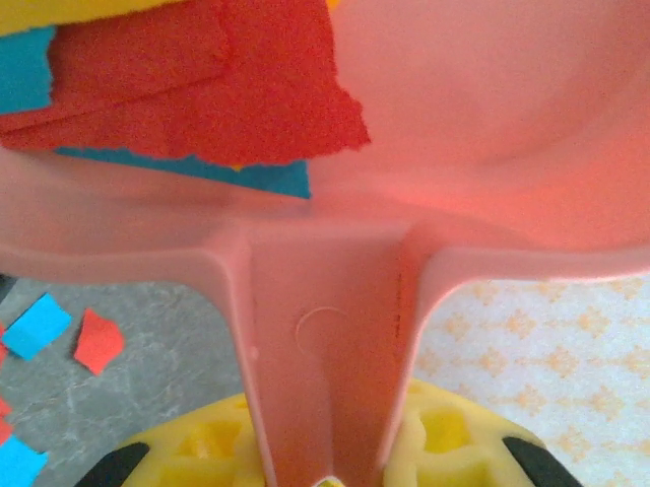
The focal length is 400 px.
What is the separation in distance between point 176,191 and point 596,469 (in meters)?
0.88

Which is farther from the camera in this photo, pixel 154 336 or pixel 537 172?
pixel 154 336

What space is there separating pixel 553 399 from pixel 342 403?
81.2 cm

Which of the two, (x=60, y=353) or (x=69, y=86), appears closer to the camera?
(x=69, y=86)

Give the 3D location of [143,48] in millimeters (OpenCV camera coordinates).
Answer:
(-29, -32, 65)

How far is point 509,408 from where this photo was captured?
739 millimetres

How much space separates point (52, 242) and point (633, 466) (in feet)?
2.96

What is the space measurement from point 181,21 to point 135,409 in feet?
1.57

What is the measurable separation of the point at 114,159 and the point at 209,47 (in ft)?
0.09

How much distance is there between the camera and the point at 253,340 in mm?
61

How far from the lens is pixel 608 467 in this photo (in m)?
0.67

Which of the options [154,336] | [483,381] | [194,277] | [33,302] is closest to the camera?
[194,277]

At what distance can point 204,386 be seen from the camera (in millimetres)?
568

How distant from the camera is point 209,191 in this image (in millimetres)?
71

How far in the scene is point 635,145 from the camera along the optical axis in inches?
2.62

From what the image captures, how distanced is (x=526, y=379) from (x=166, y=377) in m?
0.63

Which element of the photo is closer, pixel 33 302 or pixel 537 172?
pixel 537 172

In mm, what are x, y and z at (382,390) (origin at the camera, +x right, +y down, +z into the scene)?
(10, 24, 66)

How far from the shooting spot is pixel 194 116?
69 millimetres

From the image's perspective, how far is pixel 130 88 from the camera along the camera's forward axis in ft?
0.22

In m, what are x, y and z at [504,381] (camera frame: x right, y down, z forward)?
(0.348, 0.260, 0.751)

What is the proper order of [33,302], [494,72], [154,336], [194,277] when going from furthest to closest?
[154,336], [33,302], [494,72], [194,277]

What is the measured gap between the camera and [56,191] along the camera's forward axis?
6.6cm
